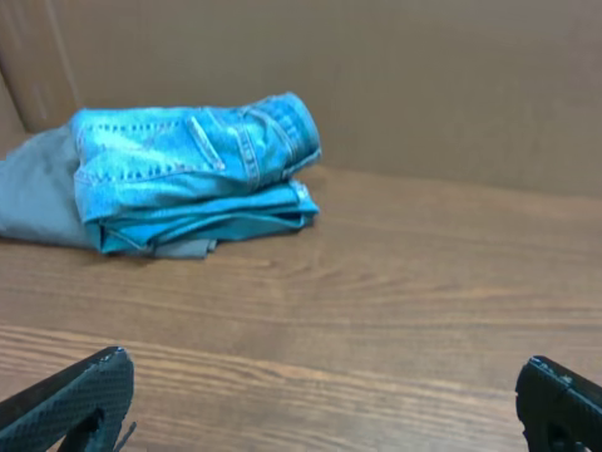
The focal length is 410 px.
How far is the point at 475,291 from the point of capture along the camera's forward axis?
1.250 feet

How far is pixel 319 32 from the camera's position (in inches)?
20.55

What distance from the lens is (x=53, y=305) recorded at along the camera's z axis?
0.350 m

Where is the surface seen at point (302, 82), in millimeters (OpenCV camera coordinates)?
(3, -197, 560)

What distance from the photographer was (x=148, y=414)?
266 millimetres

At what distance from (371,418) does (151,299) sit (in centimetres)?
21.0

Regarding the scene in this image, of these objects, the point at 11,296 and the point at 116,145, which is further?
the point at 116,145

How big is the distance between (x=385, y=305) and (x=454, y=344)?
0.067 meters

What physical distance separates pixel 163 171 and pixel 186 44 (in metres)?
0.255

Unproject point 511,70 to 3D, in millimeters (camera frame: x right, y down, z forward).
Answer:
(271, -200, 505)

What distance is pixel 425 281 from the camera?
392 millimetres

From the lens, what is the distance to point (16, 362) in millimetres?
301

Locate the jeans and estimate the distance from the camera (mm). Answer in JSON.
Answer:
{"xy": [196, 170], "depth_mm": 397}

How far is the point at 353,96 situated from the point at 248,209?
0.798ft

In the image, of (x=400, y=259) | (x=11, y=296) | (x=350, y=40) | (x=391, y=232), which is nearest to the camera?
(x=11, y=296)

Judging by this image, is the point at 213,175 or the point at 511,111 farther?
the point at 511,111

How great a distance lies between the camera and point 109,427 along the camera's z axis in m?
0.089

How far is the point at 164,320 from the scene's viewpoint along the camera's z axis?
33.9cm
